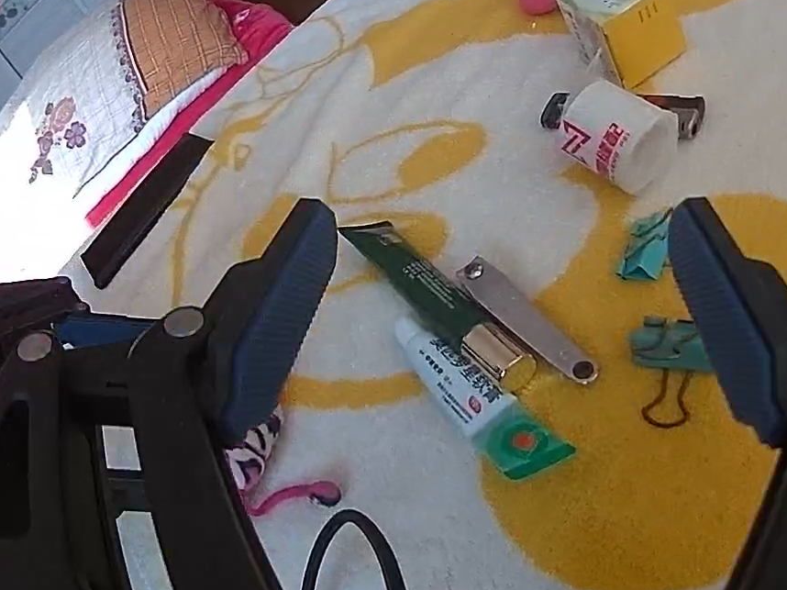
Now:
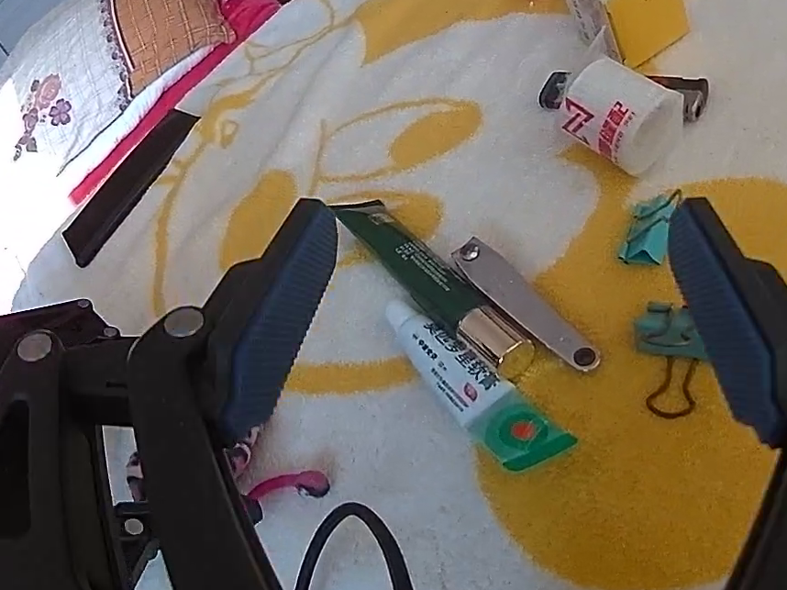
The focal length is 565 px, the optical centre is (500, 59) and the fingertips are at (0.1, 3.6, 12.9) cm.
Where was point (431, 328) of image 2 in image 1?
[437, 344]
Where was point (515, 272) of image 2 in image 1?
[517, 289]
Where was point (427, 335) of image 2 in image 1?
[434, 351]
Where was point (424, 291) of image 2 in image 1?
[430, 309]
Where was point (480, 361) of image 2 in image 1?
[483, 375]
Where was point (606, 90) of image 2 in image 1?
[602, 112]
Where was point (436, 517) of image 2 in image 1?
[444, 525]
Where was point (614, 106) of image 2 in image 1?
[609, 128]
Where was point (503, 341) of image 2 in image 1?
[505, 356]
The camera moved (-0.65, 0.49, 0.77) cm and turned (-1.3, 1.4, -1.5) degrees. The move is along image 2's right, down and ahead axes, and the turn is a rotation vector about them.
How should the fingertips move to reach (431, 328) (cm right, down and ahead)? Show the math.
Same point in image 1: (437, 344)
Lens distortion: too large to triangulate
Depth: about 19.2 cm
Right of the camera: about -2.6 cm
Down from the camera: about 10.0 cm
From the fingertips = (right, down, depth) - fingertips = (-2.6, 10.0, 19.2) - (0.1, 3.6, 12.9) = (-2.7, 6.4, 6.3) cm
Between the fingers? no
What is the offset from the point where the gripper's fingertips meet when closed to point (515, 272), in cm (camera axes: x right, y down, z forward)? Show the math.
Same point in image 1: (517, 289)
Lens distortion: small
Corrected for the turn = (517, 289) rotated by (1.3, -1.4, 1.5) degrees = (497, 274)
Parallax in x = 497 - 515 = -18 px
Pixels from centre = 497 - 500 = -3 px
Depth = (focal length * move right - pixels from centre * move ahead) / parallax = (565 * (-0.65) - (-3) * 0.77) / (-18) = (-367.25 - (-2.31)) / (-18) = -364.94 / (-18) = 20.3 cm
Right of the camera: about 0.6 cm
Down from the camera: about 8.0 cm
From the fingertips = (right, down, depth) - fingertips = (0.6, 8.0, 20.3) - (0.1, 3.6, 12.9) = (0.5, 4.4, 7.4) cm
Between the fingers? no
